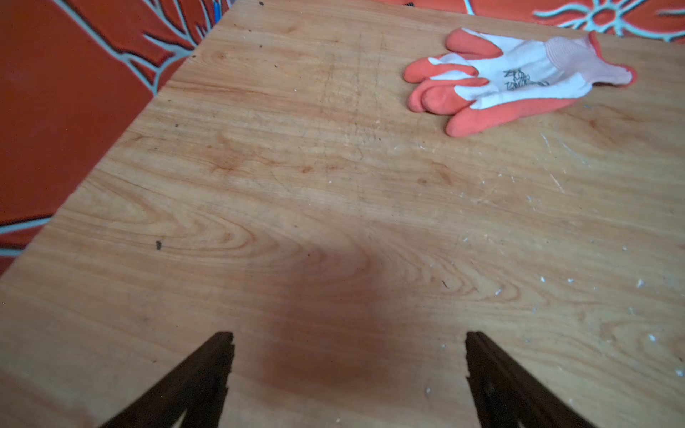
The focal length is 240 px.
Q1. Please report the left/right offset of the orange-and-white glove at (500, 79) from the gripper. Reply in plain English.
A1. The TCP must translate sideways to align with the orange-and-white glove at (500, 79), by 151mm right.

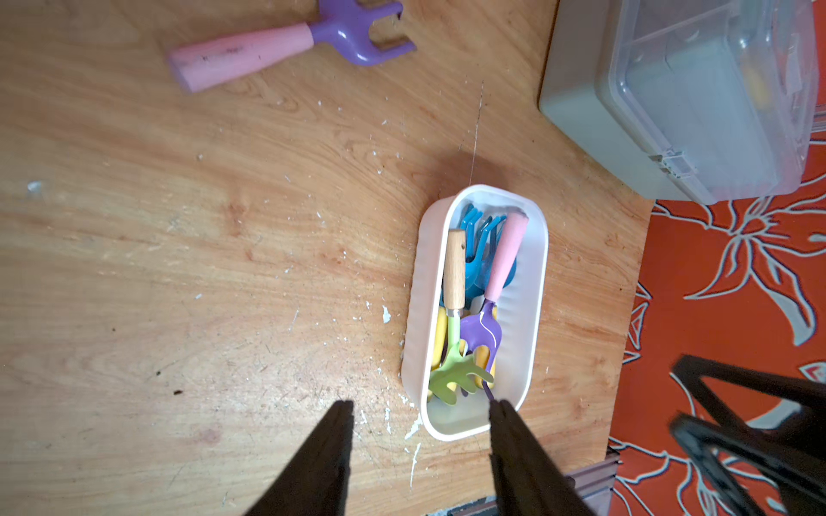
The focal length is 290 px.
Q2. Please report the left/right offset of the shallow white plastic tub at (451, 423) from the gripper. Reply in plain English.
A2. The TCP must translate sideways to align with the shallow white plastic tub at (451, 423), by 37mm right.

